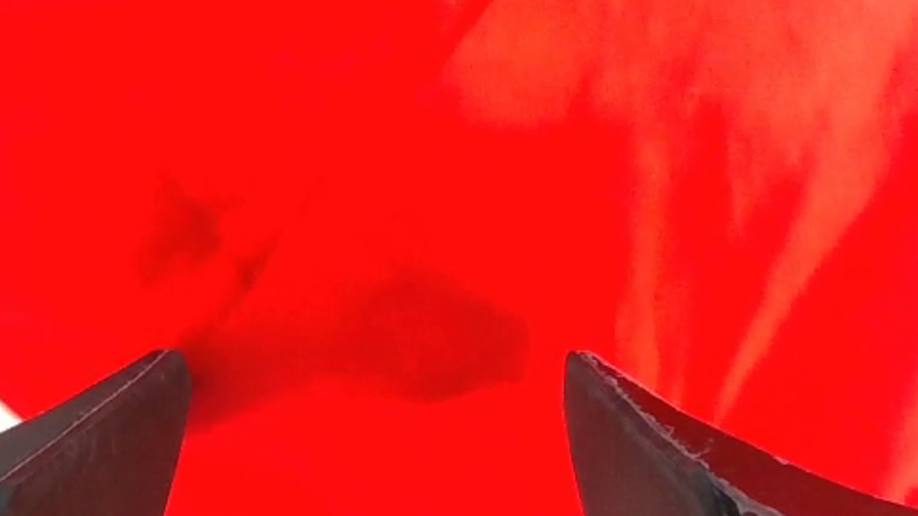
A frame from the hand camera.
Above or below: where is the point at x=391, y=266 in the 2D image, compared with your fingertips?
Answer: above
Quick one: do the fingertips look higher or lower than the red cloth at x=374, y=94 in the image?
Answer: lower
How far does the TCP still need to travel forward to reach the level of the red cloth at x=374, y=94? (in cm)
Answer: 4.1 cm
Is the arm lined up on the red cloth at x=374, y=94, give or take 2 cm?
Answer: nope
